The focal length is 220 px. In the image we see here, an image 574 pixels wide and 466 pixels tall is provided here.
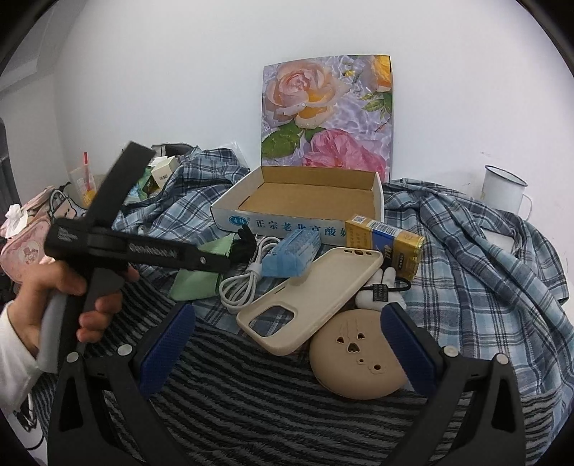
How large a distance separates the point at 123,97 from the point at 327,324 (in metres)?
1.19

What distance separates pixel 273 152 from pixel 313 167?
128 millimetres

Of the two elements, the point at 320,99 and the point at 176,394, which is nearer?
the point at 176,394

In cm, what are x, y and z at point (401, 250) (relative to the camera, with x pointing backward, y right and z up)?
(-19.0, 11.2, -1.1)

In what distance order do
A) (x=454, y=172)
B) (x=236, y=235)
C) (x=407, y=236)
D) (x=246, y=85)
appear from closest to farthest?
1. (x=407, y=236)
2. (x=236, y=235)
3. (x=454, y=172)
4. (x=246, y=85)

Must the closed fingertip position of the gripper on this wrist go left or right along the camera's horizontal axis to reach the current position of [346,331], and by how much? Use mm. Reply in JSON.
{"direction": "right", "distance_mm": 47}

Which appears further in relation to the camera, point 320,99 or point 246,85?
point 246,85

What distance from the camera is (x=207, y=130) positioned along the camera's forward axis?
0.60 metres

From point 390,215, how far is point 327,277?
7.60 inches

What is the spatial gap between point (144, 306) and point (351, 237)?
236 millimetres

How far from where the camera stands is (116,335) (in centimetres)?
15.2

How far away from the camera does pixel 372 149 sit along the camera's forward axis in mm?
386

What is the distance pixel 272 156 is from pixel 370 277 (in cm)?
39.8

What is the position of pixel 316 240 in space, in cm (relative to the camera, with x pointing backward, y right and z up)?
(-25.4, 3.7, -0.3)

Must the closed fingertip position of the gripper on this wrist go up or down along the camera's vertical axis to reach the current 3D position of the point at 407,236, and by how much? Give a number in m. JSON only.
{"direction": "up", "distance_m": 0.039}

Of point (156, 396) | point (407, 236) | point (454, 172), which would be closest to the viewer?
point (156, 396)

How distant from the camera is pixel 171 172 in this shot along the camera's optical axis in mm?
498

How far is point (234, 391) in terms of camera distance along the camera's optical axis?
0.408 ft

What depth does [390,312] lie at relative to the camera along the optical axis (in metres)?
0.09

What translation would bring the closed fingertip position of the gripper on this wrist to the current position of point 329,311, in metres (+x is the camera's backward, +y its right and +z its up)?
(-0.032, 0.033, -0.020)

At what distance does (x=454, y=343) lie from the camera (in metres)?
0.13

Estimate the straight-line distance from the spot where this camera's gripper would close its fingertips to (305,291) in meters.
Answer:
0.08

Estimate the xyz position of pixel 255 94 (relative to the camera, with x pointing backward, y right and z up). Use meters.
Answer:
(-0.483, -0.076, 0.377)

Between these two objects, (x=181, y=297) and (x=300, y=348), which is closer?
(x=300, y=348)

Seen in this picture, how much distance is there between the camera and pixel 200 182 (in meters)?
0.49

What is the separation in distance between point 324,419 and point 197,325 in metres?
0.13

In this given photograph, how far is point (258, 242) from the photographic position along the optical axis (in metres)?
0.27
